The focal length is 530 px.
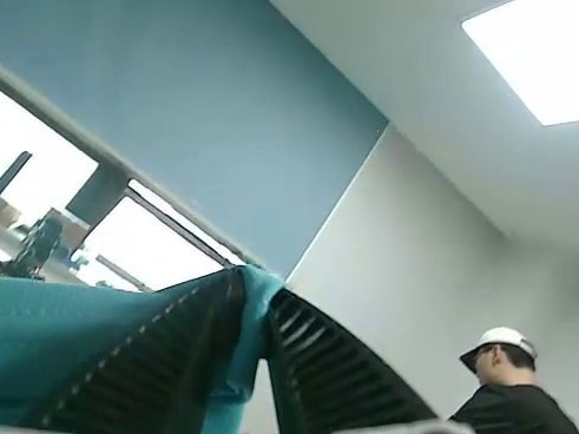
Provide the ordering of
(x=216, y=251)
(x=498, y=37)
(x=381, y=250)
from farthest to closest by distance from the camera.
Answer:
(x=381, y=250), (x=216, y=251), (x=498, y=37)

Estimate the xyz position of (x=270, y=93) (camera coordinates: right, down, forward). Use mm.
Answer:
(-97, -631, 2707)

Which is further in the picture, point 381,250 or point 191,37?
point 381,250

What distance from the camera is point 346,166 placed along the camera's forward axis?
2965mm

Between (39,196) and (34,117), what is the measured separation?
35.2 centimetres

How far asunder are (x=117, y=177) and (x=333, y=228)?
1.21 metres

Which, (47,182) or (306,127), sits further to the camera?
(306,127)

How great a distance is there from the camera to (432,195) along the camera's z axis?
332.3 centimetres

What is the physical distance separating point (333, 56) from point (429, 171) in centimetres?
98.8

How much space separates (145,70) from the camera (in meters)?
2.41

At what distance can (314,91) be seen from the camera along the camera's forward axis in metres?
2.82

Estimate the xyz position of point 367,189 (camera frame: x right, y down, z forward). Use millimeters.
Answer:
(453, -162, 3098)

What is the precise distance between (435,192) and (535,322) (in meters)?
0.97

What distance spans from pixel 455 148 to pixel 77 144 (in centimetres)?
194.4

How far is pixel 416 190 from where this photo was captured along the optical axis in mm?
3266

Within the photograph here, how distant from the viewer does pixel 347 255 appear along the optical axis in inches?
121.35

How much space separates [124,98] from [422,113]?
1.52m

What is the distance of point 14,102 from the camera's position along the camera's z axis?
2.26 meters

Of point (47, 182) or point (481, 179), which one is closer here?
point (47, 182)

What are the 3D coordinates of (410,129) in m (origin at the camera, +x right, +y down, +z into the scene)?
(0.684, -0.496, 3.007)

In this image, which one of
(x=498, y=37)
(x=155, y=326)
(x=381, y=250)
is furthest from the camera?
(x=381, y=250)

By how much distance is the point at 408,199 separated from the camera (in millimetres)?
3243

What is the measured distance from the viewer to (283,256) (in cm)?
283.5
